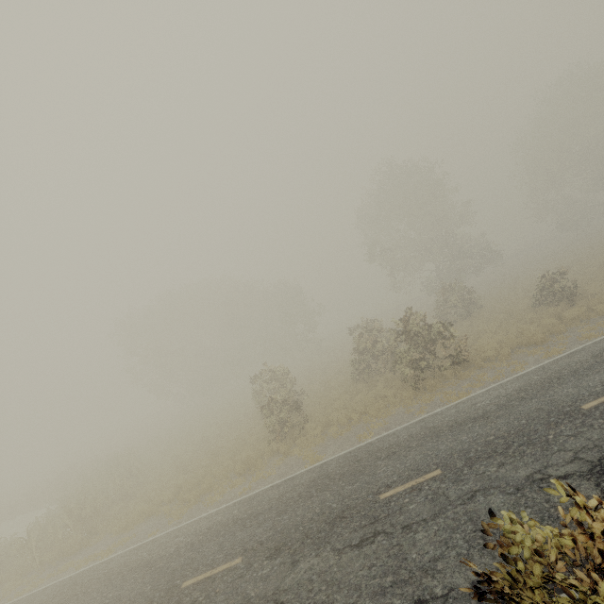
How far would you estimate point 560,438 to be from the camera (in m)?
7.30

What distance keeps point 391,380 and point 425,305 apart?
2899 centimetres

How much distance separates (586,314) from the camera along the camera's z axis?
14.6 m

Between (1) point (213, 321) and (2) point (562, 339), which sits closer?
(2) point (562, 339)

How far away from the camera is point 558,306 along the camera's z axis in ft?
54.9

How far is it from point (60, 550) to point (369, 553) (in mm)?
16644

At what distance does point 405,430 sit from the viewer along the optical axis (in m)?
11.1

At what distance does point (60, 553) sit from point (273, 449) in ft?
36.6

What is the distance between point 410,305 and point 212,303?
31.8m

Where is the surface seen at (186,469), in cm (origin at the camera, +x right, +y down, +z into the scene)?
(-713, 1033, 1862)

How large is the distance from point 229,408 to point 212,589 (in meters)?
24.5

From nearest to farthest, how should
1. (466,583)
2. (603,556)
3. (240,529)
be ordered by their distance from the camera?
(603,556) < (466,583) < (240,529)

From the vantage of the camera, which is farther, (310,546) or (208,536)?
(208,536)

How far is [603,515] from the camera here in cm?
284

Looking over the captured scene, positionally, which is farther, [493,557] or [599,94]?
[599,94]

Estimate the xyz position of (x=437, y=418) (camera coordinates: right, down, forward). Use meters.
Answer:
(4.90, 4.22, 10.94)

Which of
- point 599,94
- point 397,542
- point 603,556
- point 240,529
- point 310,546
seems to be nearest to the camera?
point 603,556

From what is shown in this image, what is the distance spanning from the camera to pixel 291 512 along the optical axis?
9188mm
